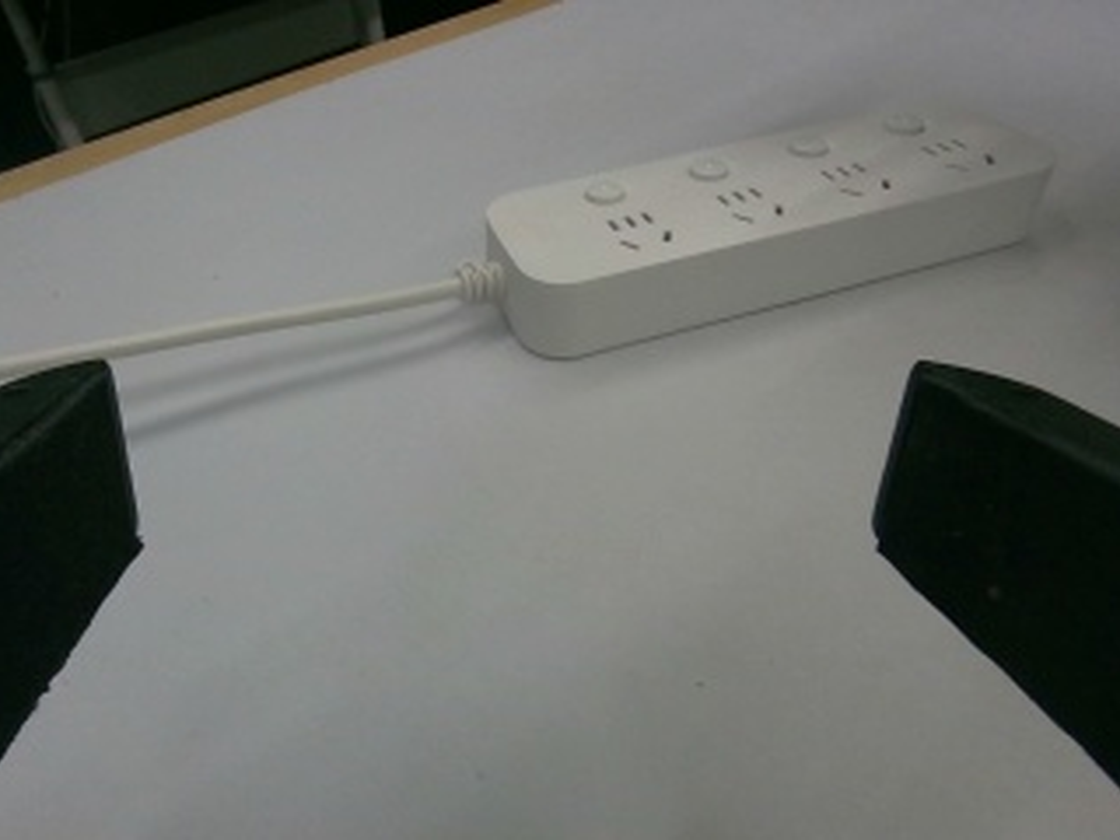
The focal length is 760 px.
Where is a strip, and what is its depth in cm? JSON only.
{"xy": [761, 218], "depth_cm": 26.2}
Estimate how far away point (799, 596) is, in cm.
18.9
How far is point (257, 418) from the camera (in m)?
0.260
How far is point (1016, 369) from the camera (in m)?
0.240
